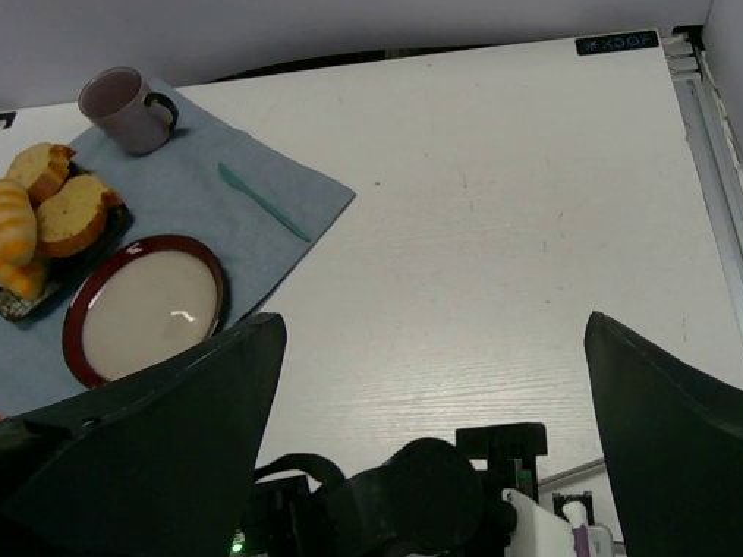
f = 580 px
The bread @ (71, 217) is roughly 0.108m across.
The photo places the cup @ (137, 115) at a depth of 0.756m.
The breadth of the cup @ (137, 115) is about 0.084m.
